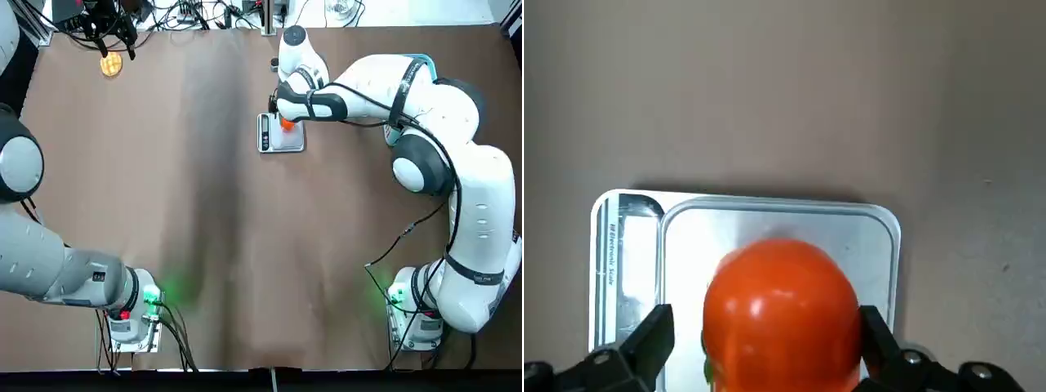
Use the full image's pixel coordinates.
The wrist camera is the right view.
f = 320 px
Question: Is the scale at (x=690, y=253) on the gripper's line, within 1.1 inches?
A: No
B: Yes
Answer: A

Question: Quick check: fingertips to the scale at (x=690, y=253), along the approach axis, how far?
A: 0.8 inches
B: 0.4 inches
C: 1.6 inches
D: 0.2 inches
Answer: C

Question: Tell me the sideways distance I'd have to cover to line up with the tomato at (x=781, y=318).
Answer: right: 0.3 inches

